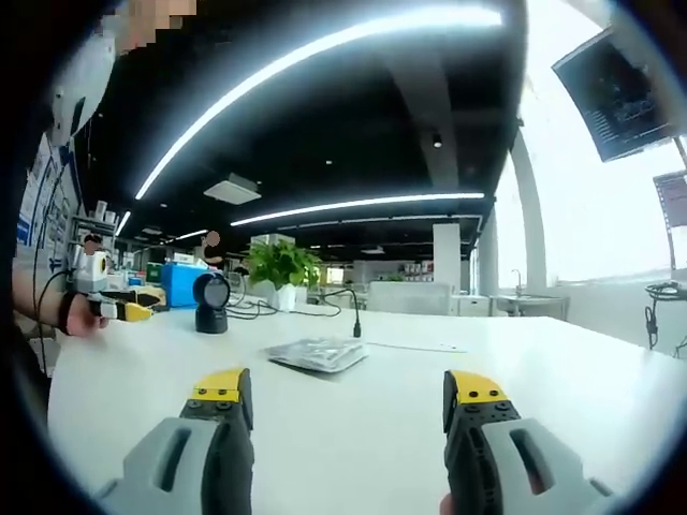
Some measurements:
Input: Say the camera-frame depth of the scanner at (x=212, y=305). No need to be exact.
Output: Approx. 43cm
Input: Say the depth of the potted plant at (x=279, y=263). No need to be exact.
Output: Approx. 91cm
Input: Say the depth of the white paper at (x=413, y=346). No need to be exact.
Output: Approx. 46cm
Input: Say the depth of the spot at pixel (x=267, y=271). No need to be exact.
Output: Approx. 90cm
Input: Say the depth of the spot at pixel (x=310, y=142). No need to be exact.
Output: Approx. 273cm
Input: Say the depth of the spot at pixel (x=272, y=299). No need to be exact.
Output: Approx. 97cm
